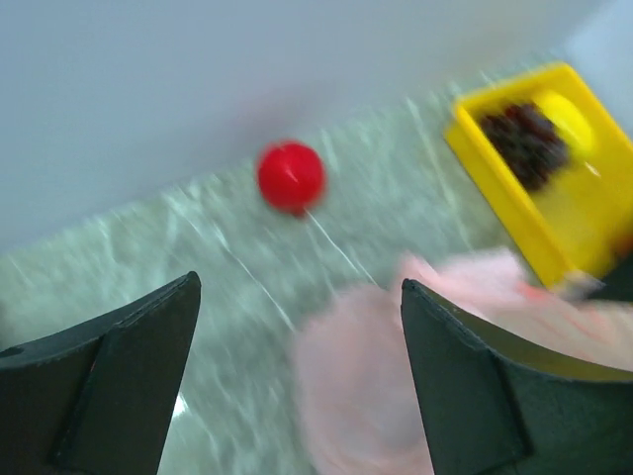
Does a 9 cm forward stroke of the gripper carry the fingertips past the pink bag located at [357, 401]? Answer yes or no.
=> Yes
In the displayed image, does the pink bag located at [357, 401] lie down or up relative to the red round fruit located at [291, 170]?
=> down
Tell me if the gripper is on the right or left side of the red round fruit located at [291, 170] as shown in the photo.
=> right
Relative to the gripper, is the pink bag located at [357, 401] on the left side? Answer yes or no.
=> No
